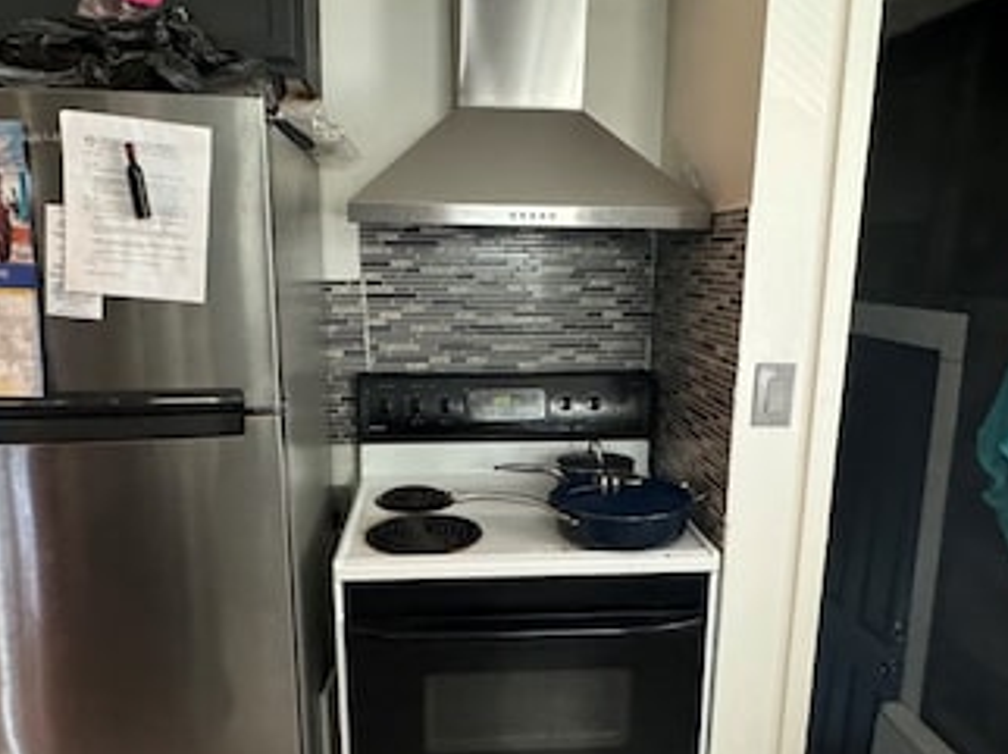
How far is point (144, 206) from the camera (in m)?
1.324
